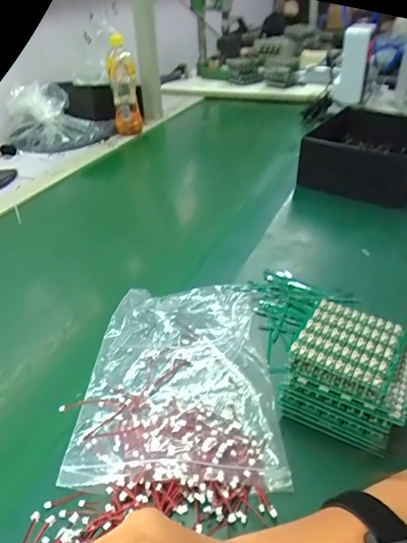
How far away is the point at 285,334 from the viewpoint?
47.1 cm

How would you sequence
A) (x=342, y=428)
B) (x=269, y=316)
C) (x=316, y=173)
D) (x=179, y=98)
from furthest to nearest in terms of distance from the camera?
(x=179, y=98) → (x=316, y=173) → (x=269, y=316) → (x=342, y=428)

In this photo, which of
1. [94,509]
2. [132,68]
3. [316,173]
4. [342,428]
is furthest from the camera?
[132,68]

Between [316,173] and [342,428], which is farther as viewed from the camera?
[316,173]

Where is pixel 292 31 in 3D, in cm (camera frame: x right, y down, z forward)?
(33.1, -89.0, 160.8)

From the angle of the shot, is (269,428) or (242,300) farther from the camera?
(242,300)

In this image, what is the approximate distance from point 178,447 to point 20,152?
894mm

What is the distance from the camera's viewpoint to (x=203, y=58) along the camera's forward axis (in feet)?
5.443

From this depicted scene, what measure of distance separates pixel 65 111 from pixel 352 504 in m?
1.098

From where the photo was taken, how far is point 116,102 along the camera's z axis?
3.532ft

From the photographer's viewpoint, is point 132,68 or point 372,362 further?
point 132,68

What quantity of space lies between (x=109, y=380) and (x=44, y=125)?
0.830 meters

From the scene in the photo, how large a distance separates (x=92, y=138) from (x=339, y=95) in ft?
2.103

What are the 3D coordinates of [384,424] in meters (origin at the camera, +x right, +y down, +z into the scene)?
(0.140, 0.118, 0.335)

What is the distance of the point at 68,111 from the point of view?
111.1 centimetres

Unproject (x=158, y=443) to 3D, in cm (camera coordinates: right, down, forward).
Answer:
(-3.6, 13.5, 34.1)

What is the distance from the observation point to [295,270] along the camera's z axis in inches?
23.52

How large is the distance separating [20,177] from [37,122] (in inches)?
8.78

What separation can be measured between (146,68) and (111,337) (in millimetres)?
909

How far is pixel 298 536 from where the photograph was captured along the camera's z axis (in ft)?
0.810

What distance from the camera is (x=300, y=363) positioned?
1.182 feet

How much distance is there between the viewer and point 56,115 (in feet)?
3.429

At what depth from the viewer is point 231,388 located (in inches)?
16.18
